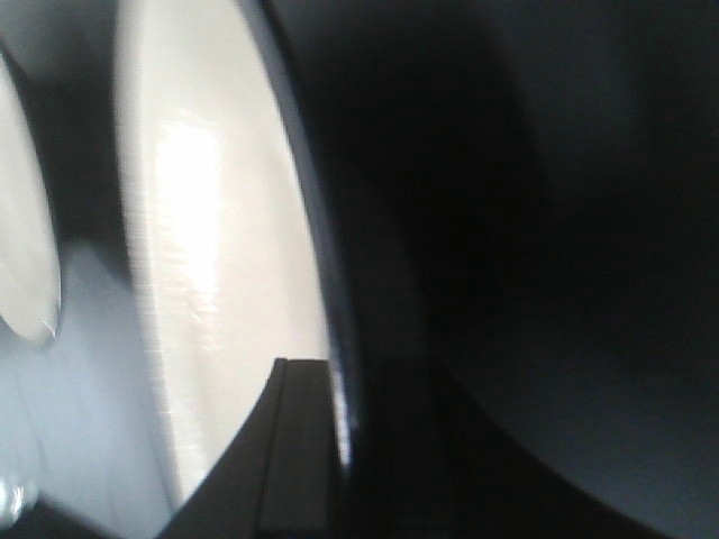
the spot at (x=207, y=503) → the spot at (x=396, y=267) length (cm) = 10.1
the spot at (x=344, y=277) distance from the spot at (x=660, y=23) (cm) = 7.9
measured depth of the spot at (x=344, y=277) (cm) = 9.2
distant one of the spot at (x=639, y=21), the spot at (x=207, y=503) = spot at (x=639, y=21)
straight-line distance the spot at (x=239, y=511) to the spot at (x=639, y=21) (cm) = 11.1
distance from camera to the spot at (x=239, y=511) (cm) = 6.6
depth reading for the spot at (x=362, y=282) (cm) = 16.7
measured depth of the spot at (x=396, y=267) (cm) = 16.1
